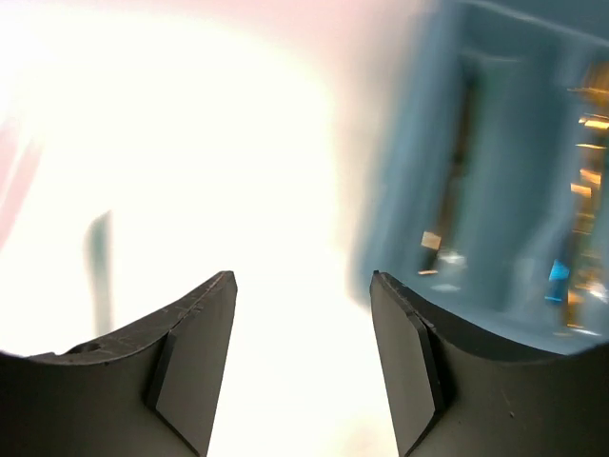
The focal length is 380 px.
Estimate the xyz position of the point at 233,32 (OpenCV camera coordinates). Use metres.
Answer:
(-0.064, -0.183, 0.352)

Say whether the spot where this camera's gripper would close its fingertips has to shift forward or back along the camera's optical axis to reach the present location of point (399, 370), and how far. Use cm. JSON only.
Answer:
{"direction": "back", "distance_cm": 4.5}

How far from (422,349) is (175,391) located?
56 millimetres

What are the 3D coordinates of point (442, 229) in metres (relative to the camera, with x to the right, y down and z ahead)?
(0.124, 0.003, 0.327)

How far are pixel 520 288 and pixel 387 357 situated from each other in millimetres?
214

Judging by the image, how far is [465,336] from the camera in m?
0.080

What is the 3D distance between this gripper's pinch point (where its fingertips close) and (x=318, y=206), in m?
0.188

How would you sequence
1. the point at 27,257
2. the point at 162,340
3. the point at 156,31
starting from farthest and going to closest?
the point at 156,31
the point at 27,257
the point at 162,340

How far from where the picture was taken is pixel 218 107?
34.1 cm

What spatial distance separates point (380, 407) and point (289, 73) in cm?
30.6

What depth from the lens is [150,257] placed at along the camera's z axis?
31.9 centimetres

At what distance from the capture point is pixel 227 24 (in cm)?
35.3

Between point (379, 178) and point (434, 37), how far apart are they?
0.491 feet

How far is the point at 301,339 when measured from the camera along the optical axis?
316 millimetres

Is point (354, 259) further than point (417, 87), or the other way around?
point (417, 87)

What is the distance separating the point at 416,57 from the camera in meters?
0.358

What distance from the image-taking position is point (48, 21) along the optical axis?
344 mm

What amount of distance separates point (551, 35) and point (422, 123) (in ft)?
0.419

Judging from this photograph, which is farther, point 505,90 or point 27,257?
point 505,90

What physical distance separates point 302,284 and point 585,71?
0.297m

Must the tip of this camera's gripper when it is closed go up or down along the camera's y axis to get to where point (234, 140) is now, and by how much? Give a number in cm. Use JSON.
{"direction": "up", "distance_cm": 9.8}

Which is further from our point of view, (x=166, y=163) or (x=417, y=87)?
(x=417, y=87)

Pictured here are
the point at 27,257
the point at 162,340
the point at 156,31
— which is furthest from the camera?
the point at 156,31

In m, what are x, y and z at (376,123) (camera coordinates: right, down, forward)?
(0.070, -0.096, 0.346)

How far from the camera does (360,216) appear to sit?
333 mm

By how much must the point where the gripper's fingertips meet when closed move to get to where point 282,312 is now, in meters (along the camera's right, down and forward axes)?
(-0.016, 0.052, 0.169)

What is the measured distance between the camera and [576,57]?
12.25 inches
